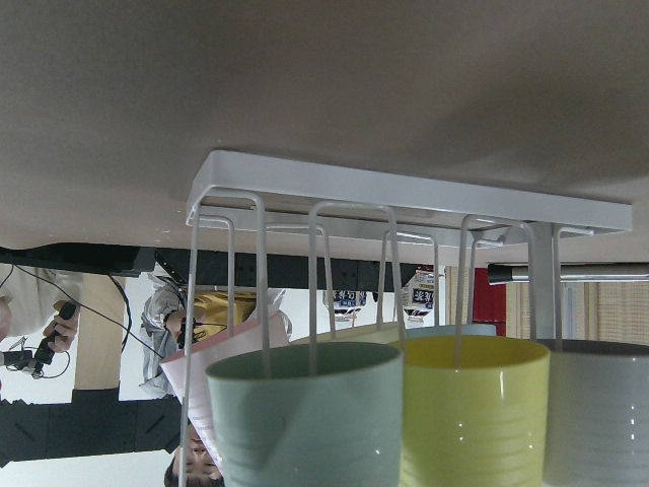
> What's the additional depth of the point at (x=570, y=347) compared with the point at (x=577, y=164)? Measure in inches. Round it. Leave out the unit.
3
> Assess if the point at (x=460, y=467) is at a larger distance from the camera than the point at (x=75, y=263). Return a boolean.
False
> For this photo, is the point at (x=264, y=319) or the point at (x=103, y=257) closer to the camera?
point at (x=264, y=319)
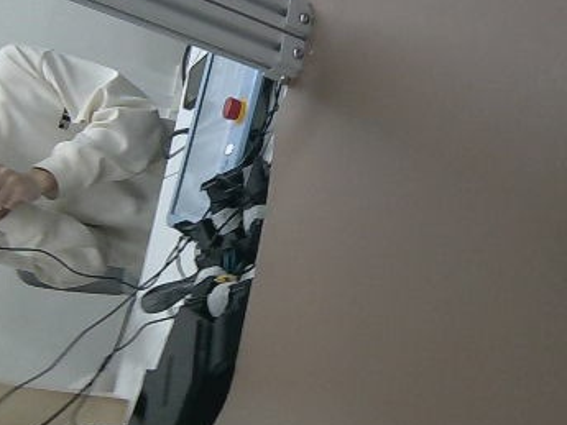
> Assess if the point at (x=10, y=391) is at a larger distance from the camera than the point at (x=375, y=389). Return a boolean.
True
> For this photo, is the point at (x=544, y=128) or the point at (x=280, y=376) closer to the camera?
point at (x=544, y=128)
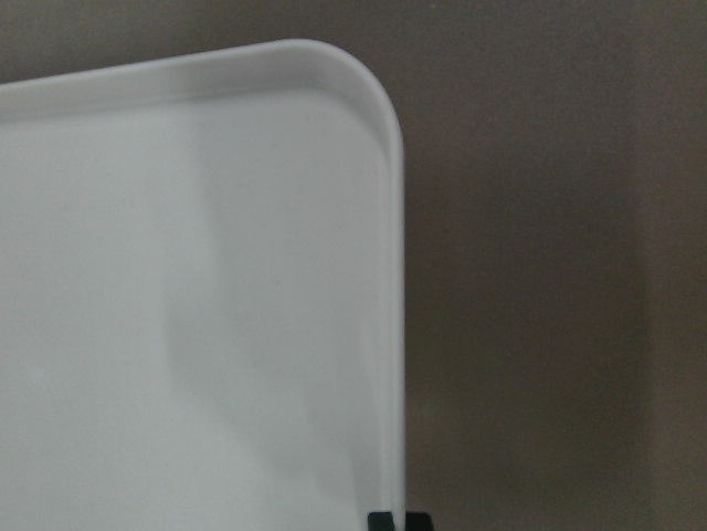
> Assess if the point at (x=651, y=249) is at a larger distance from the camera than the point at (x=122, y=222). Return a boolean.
False
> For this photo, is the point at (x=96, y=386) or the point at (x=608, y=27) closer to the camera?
point at (x=608, y=27)
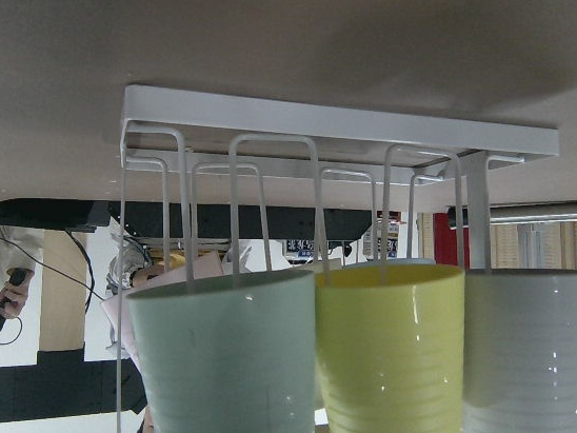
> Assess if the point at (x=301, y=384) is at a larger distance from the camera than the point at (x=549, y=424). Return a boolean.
False
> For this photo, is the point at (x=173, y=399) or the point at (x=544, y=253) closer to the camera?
point at (x=173, y=399)
